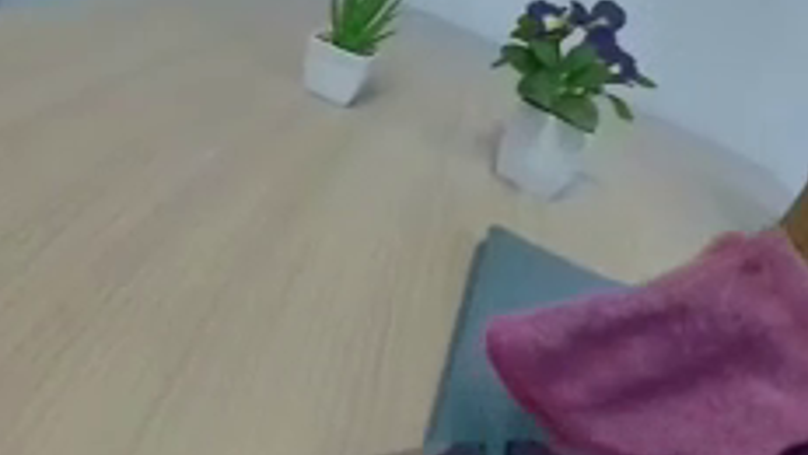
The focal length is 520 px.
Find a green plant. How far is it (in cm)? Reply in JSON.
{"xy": [568, 61], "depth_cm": 37.0}
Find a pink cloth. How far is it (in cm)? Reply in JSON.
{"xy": [708, 372], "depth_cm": 11.3}
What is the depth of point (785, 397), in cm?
10.6
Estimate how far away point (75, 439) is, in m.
0.135
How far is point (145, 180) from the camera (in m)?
0.254
